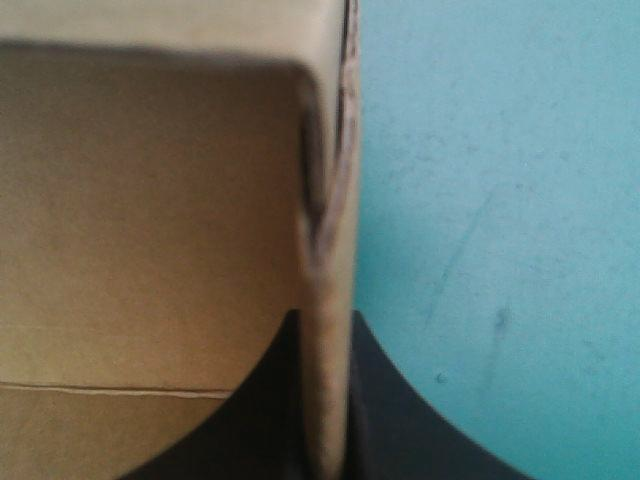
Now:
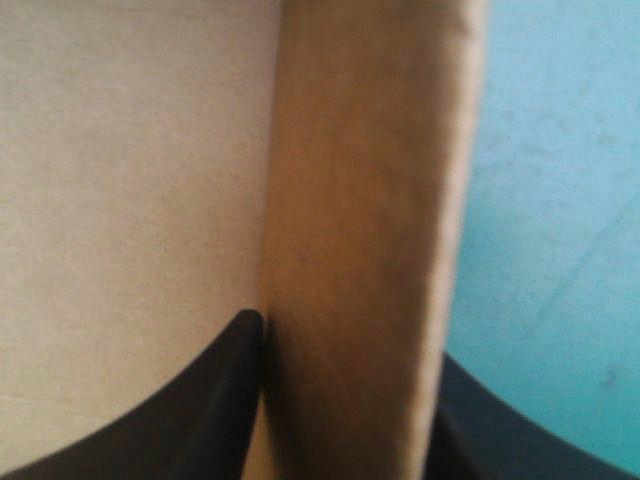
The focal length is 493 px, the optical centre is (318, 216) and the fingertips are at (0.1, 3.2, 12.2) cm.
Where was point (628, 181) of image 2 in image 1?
[490, 175]
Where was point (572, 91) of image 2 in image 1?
[446, 119]
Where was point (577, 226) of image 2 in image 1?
[460, 208]
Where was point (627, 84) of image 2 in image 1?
[480, 113]
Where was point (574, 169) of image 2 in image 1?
[453, 169]
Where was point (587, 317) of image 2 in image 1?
[477, 274]
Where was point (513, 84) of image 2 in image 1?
[408, 117]
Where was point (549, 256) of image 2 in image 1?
[445, 230]
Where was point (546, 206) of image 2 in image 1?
[439, 195]
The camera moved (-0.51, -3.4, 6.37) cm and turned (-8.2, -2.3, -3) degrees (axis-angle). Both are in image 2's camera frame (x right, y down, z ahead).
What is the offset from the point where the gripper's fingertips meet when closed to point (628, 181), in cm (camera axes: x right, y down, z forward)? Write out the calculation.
Same point in image 1: (490, 175)
Lens distortion: small
With the camera's turn undone = (490, 175) rotated by (8.2, 2.3, 3) degrees = (520, 111)
Disparity in x = 520 - 628 = -108 px
Pixels from centre = 520 - 318 = 202 px
Depth = (focal length * move right - pixels from centre * move ahead) / disparity = (493 * (-0.51) - 202 * 6.37) / (-108) = (-251.43 - 1286.74) / (-108) = -1538.17 / (-108) = 14.2 cm
Right of the camera = (x - centre x) * depth / focal length = (628 - 318) * 14.2 / 493 = 8.9 cm
Down from the camera = (y - centre y) * depth / focal length = (181 - 216) * 14.2 / 493 = -1.0 cm
From the fingertips = (right, down, depth) - fingertips = (8.9, -1.0, 14.2) - (0.1, 3.2, 12.2) = (8.8, -4.2, 2.0) cm
If I closed now, would that point be between the fingertips? no
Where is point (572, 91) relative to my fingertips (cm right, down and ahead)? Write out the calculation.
Same point in image 1: (446, 119)
Lens distortion: small
With the camera's turn undone = (446, 119) rotated by (8.2, 2.3, 3) degrees = (480, 49)
Disparity in x = 480 - 572 = -92 px
Pixels from centre = 480 - 318 = 162 px
Depth = (focal length * move right - pixels from centre * move ahead) / disparity = (493 * (-0.51) - 162 * 6.37) / (-92) = (-251.43 - 1031.94) / (-92) = -1283.37 / (-92) = 13.9 cm
Right of the camera = (x - centre x) * depth / focal length = (572 - 318) * 13.9 / 493 = 7.2 cm
Down from the camera = (y - centre y) * depth / focal length = (91 - 216) * 13.9 / 493 = -3.5 cm
From the fingertips = (right, down, depth) - fingertips = (7.2, -3.5, 13.9) - (0.1, 3.2, 12.2) = (7.1, -6.7, 1.7) cm
If I closed now, would that point be between the fingertips? no
